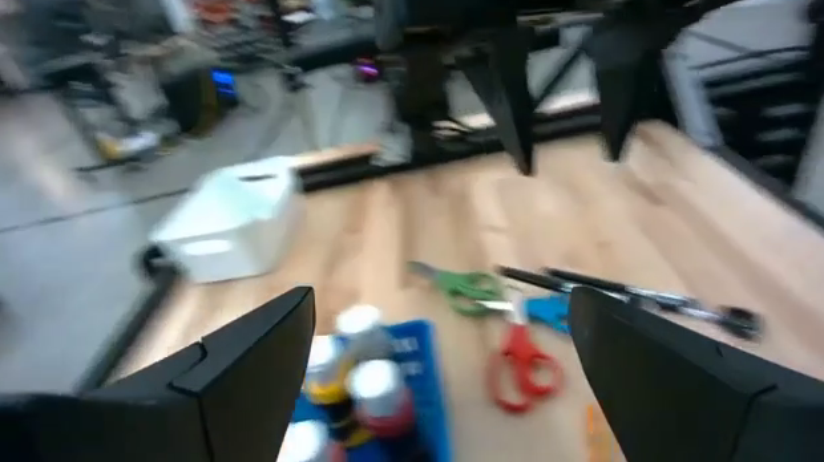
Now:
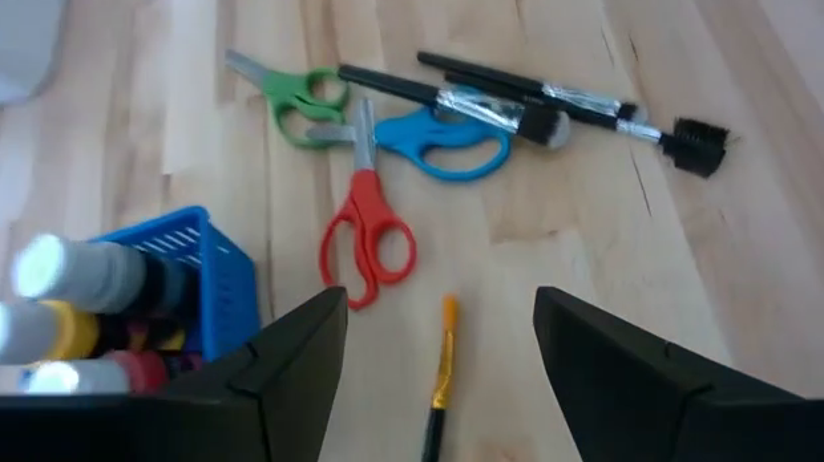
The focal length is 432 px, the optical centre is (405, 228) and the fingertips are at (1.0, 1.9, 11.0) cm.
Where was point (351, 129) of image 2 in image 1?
[505, 303]
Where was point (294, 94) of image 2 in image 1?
[460, 284]
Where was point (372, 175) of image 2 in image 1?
[524, 327]
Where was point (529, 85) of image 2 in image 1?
[619, 286]
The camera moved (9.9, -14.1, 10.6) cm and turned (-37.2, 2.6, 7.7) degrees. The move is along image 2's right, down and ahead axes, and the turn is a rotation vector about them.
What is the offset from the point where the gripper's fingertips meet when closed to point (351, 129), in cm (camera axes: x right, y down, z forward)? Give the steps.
Match in image 1: (505, 303)
Lens distortion: small
Without the rotation = (505, 303) rotated by (37.2, -2.6, -7.7) degrees = (484, -9)
Disparity in y = -9 − 129 = -138 px
Pixels from centre = -9 − 228 = -237 px
Depth = (focal length × move down − pixels from centre × move ahead) / disparity = (432 × (-14.1) − (-237) × 10.6) / (-138) = (-6091.2 − (-2512.2)) / (-138) = -3579 / (-138) = 25.9 cm
Right of the camera = (x − centre x) × depth / focal length = (351 − 405) × 25.9 / 432 = -3.2 cm
Down from the camera = (y − centre y) × depth / focal length = (129 − 228) × 25.9 / 432 = -5.9 cm
From the fingertips = (right, down, depth) − fingertips = (-3.2, -5.9, 25.9) − (1.0, 1.9, 11.0) = (-4.2, -7.8, 14.9) cm
If I closed now, would that point be between the fingertips? no
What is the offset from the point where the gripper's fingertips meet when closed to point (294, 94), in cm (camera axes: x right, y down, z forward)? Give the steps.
Match in image 1: (460, 284)
Lens distortion: small
Without the rotation = (460, 284) rotated by (37.2, -2.6, -7.7) degrees = (433, -26)
Disparity in x = 433 − 294 = 139 px
Pixels from centre = 433 − 405 = 28 px
Depth = (focal length × move right − pixels from centre × move ahead) / disparity = (432 × 9.9 − 28 × 10.6) / 139 = (4276.8 − 296.8) / 139 = 3980 / 139 = 28.6 cm
Right of the camera = (x − centre x) × depth / focal length = (294 − 405) × 28.6 / 432 = -7.3 cm
Down from the camera = (y − centre y) × depth / focal length = (94 − 228) × 28.6 / 432 = -8.9 cm
From the fingertips = (right, down, depth) − fingertips = (-7.3, -8.9, 28.6) − (1.0, 1.9, 11.0) = (-8.3, -10.8, 17.6) cm
If I closed now, would that point be between the fingertips? no
